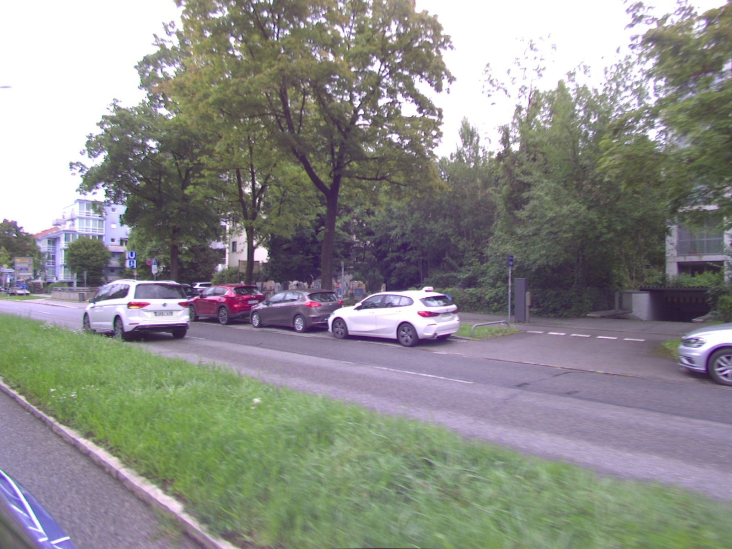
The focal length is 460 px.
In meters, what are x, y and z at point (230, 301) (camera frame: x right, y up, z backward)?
(-5.52, -1.07, -18.93)

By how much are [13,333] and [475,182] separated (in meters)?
25.9

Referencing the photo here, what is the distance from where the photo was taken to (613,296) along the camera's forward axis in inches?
874

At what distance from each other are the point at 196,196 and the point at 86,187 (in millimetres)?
7723

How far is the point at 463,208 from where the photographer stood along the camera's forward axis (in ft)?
99.5

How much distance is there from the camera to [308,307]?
15.4 meters

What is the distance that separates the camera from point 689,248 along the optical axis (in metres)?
28.9

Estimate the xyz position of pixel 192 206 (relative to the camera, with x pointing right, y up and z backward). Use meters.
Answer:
(-9.77, 3.73, -26.26)

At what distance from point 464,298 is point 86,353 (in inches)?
697

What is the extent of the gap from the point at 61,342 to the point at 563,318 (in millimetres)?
16866

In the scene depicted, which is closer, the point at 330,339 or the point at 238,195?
the point at 330,339

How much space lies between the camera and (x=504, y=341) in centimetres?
1243

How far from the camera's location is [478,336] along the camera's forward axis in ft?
43.3

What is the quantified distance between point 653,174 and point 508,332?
580cm

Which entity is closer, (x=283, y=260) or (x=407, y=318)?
(x=407, y=318)

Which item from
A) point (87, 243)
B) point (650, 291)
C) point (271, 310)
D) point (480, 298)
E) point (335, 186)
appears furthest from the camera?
point (87, 243)

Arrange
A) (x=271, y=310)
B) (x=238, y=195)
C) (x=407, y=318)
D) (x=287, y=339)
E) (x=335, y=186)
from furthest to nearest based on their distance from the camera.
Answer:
(x=238, y=195), (x=335, y=186), (x=271, y=310), (x=287, y=339), (x=407, y=318)

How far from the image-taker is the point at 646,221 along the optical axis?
1707cm

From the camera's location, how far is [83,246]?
80.3 metres

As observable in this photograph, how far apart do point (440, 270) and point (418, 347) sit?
26.8 meters

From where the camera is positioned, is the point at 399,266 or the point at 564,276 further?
the point at 399,266

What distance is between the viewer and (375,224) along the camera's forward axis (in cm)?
3675

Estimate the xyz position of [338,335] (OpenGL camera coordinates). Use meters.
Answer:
(-0.82, -1.81, -13.97)
